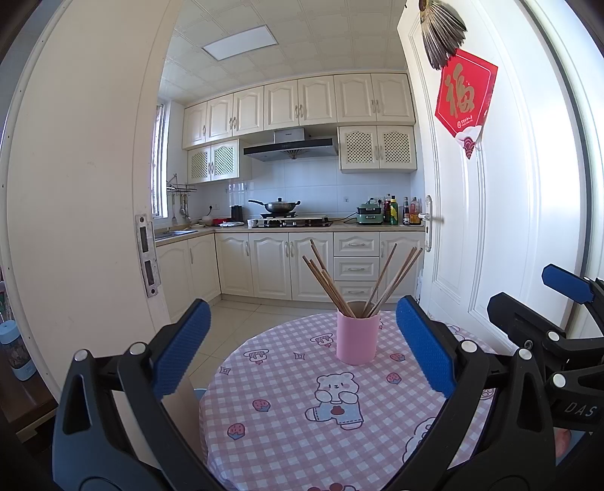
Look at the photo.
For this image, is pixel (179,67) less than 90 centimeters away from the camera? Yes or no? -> No
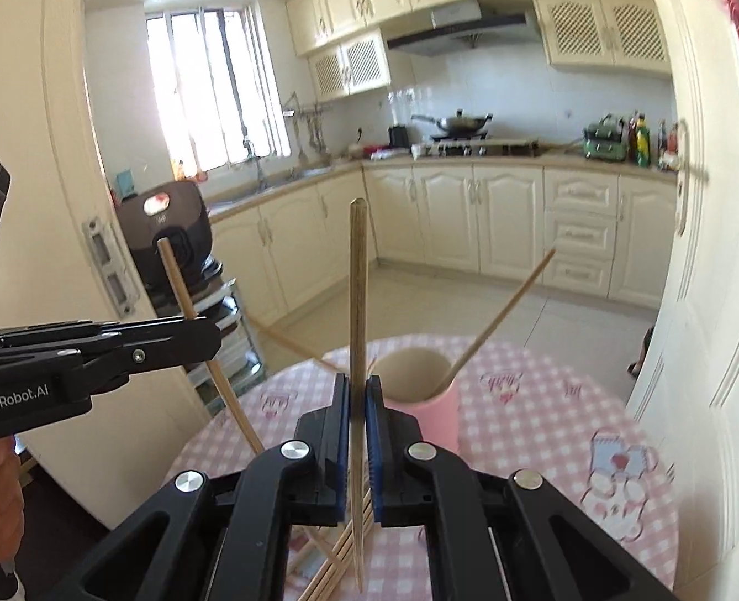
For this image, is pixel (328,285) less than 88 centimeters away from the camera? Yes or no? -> No
